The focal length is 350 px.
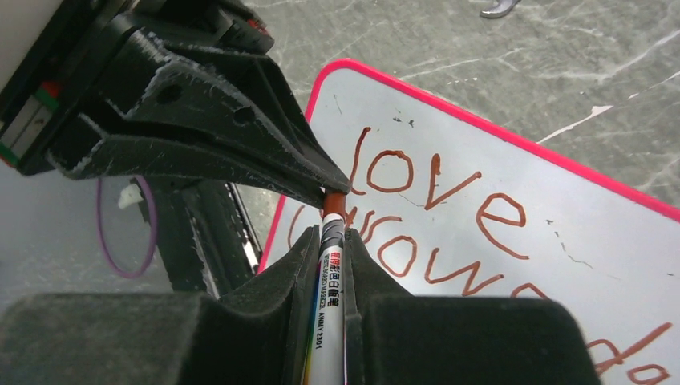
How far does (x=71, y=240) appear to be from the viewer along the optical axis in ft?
1.56

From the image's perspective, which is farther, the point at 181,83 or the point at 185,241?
the point at 185,241

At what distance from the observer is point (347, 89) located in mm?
245

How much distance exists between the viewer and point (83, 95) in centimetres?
9.2

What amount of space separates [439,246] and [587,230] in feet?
0.31

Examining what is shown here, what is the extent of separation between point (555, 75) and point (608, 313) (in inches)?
10.90

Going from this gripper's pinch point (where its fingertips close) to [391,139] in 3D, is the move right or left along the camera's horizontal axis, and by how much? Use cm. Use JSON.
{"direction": "right", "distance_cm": 3.8}

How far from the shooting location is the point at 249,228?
435 mm

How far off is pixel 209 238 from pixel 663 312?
43.4cm

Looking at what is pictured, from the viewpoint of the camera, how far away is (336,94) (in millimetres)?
250

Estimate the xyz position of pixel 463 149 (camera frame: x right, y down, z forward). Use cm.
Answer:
(7.7, -2.7, 22.8)

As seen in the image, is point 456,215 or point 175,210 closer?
point 456,215

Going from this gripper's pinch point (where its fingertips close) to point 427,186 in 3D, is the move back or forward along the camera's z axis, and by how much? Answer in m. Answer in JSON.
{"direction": "forward", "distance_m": 0.098}

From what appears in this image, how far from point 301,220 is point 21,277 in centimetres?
46.2

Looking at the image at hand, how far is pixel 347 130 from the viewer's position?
0.840ft

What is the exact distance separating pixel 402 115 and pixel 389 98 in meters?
0.01

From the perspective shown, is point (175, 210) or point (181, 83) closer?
point (181, 83)

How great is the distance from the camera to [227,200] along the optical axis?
444 millimetres

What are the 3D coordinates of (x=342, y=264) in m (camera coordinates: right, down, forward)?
(-0.001, 0.024, 0.116)

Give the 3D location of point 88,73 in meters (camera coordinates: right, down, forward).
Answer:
(-0.067, -0.031, 0.090)

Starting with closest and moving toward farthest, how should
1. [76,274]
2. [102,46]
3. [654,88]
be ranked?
[102,46], [654,88], [76,274]

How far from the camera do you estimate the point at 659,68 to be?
375 millimetres

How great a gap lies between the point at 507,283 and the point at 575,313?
4.6 centimetres

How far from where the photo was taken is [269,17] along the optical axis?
47.1 cm

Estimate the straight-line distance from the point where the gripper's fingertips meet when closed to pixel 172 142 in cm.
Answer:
7.1

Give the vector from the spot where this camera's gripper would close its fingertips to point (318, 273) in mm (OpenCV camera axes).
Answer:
(-3, 9, -34)

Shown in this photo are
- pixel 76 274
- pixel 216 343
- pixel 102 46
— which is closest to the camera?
pixel 216 343
